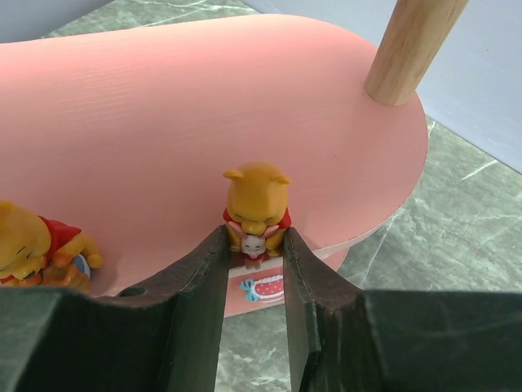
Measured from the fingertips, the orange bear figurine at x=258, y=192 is 3.7 centimeters away.
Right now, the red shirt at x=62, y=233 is 7.9 centimeters from the gripper tips.
